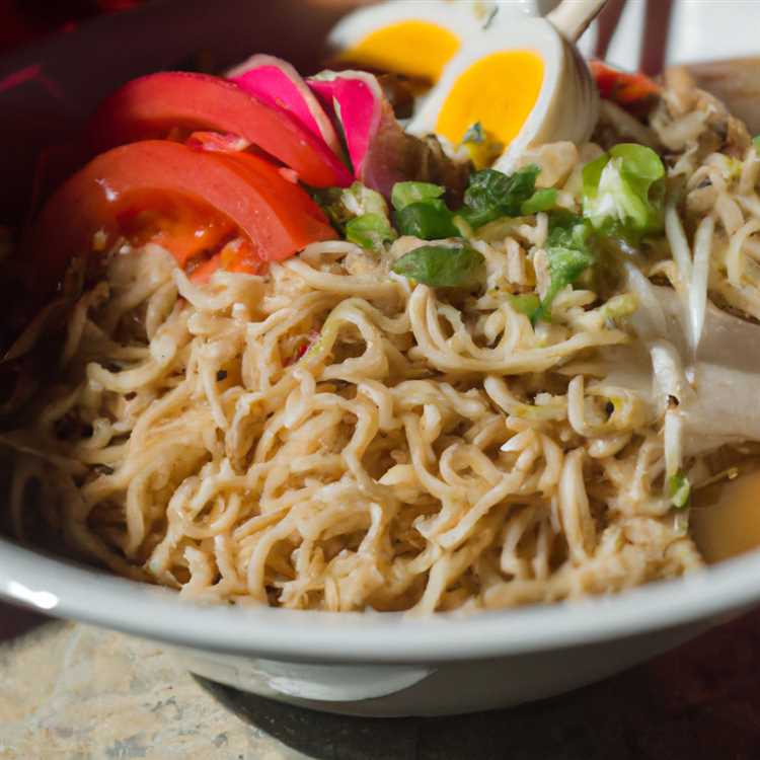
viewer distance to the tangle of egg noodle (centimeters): 30
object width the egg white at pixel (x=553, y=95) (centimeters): 4
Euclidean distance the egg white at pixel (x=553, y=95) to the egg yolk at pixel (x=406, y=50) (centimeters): 6
